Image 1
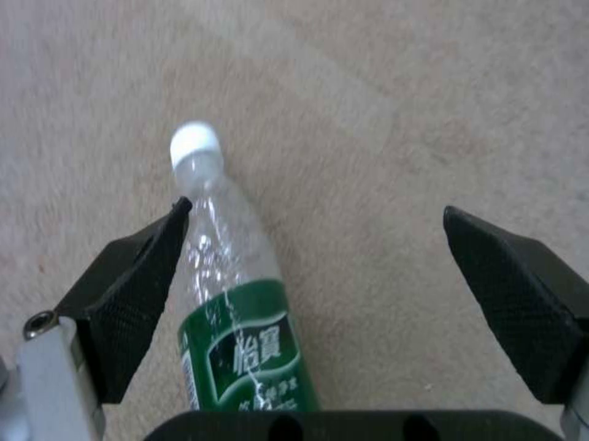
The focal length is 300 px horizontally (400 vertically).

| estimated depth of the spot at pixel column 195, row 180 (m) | 0.164 |
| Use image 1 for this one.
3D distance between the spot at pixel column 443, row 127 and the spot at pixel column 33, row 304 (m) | 0.278 |
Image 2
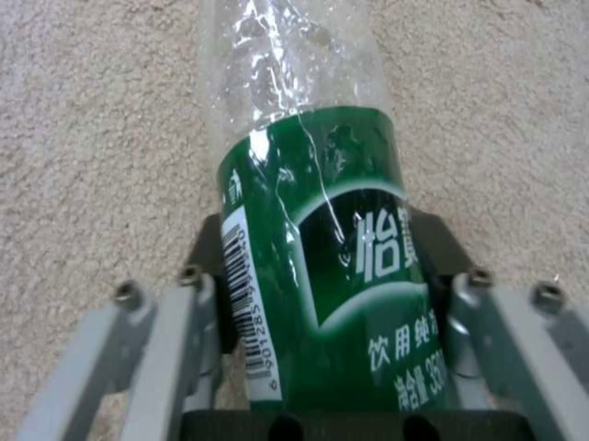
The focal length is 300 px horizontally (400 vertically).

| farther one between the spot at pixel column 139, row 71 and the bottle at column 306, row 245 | spot at pixel column 139, row 71 |
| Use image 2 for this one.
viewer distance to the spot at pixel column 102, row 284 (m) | 0.154 |
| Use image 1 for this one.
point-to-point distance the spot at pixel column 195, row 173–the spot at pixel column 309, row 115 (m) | 0.095 |
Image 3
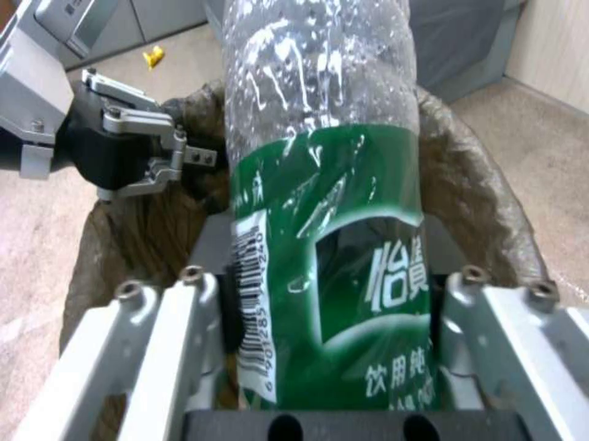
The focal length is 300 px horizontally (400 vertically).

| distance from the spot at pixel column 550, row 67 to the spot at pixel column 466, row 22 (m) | 0.340 |
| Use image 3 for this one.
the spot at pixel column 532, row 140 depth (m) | 0.748 |
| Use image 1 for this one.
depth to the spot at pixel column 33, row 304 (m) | 0.167 |
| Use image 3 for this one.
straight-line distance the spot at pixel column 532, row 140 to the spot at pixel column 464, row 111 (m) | 0.182 |
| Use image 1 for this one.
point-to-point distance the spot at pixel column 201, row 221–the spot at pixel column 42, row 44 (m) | 0.192 |
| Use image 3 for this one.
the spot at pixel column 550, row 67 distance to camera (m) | 0.864 |
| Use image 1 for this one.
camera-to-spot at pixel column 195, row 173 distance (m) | 0.166 |
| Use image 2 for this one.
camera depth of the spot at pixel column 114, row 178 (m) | 0.166 |
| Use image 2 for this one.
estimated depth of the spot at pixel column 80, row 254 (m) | 0.157 |
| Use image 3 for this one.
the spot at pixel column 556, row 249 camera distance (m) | 0.562 |
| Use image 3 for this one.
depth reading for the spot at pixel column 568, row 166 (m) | 0.678 |
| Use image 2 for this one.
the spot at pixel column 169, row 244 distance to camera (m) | 0.163 |
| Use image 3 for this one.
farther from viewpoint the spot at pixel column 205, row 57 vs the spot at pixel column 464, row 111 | spot at pixel column 205, row 57 |
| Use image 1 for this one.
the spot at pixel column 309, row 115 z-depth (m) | 0.223 |
